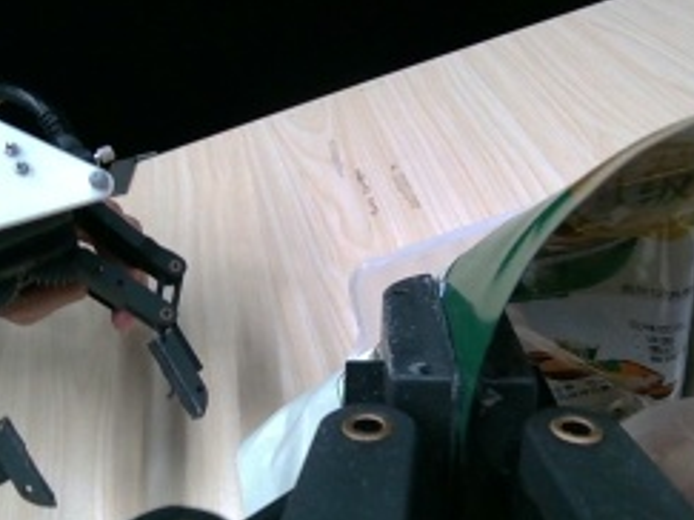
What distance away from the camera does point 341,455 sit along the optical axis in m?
0.064

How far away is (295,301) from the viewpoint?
364mm

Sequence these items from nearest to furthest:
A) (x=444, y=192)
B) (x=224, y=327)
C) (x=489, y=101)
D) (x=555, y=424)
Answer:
(x=555, y=424) < (x=224, y=327) < (x=444, y=192) < (x=489, y=101)

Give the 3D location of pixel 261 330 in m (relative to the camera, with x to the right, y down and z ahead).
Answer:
(-0.048, 0.040, 0.355)

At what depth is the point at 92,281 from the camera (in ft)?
0.869

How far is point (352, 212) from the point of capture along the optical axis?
40.5cm

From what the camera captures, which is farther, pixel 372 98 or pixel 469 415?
pixel 372 98

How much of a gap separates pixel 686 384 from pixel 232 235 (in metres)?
0.311

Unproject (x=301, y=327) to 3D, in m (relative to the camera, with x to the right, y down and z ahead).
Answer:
(-0.025, 0.038, 0.349)

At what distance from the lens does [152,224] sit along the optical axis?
1.473 ft

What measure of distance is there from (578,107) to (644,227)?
33.3 centimetres

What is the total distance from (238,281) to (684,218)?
0.980 feet

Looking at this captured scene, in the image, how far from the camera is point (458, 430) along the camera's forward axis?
7.6 centimetres

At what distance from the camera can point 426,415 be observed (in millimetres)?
76

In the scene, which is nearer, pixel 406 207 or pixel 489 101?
pixel 406 207

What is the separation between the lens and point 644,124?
0.398m

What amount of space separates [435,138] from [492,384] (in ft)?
1.244
